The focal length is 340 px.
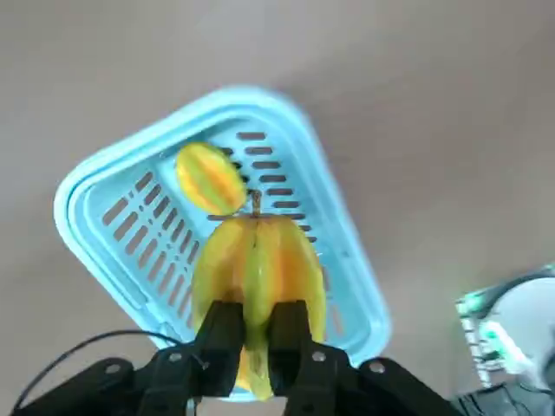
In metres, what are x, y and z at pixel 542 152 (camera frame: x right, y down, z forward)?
(0.361, -0.081, 0.457)

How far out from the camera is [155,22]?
1.219ft

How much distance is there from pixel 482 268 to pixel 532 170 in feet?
0.561

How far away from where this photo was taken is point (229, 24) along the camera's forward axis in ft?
1.231

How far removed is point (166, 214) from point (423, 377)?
59.5 centimetres

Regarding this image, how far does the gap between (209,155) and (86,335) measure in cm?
43.2

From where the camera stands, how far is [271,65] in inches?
15.59

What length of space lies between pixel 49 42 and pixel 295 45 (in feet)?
0.914

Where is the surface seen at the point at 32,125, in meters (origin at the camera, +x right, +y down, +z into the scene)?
(-0.311, -0.109, 0.417)

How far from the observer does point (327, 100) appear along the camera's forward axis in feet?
1.367

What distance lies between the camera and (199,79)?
40.0 centimetres

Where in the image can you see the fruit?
(256, 261)

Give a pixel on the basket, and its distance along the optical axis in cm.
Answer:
(113,251), 31.4 cm

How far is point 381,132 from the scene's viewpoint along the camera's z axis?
17.20 inches

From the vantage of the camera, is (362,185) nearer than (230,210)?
No

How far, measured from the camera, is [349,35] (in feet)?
1.261

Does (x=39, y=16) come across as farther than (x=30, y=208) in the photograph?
No

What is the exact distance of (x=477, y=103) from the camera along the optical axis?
42.4cm

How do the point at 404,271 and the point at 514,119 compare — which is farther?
the point at 404,271
